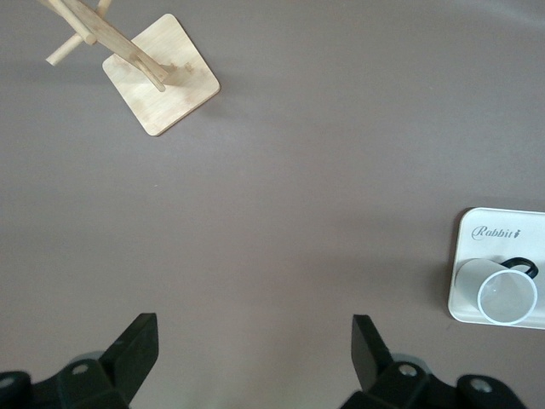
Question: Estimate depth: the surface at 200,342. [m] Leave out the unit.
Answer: 0.658

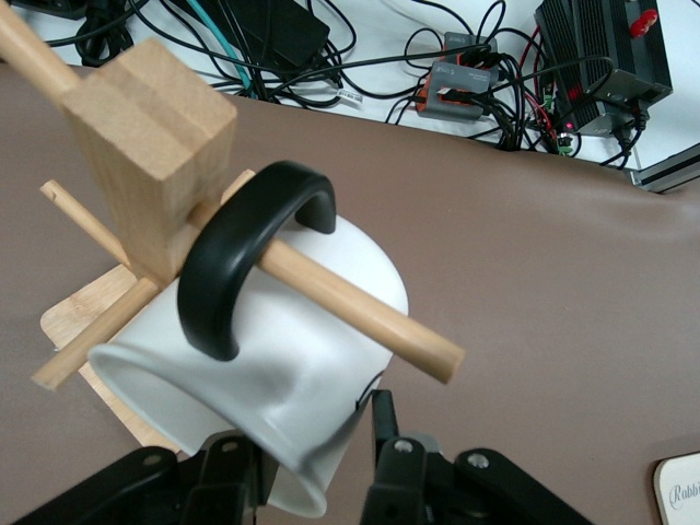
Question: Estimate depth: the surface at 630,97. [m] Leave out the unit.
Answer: 0.638

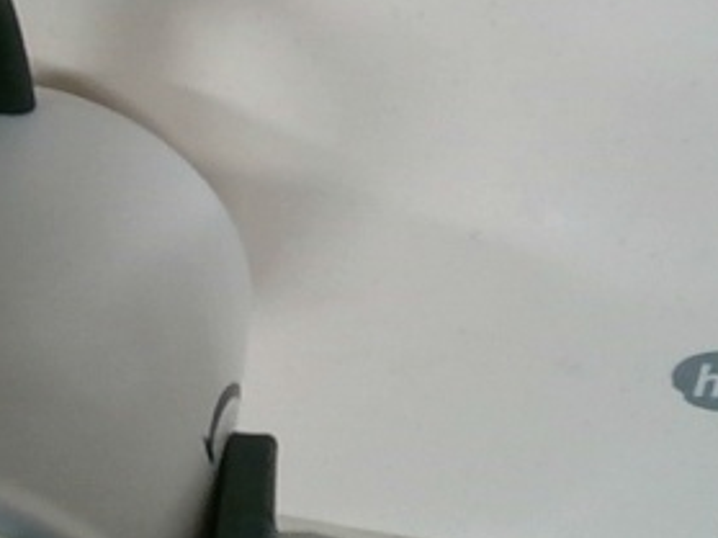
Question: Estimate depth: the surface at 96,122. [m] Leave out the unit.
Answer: 0.168

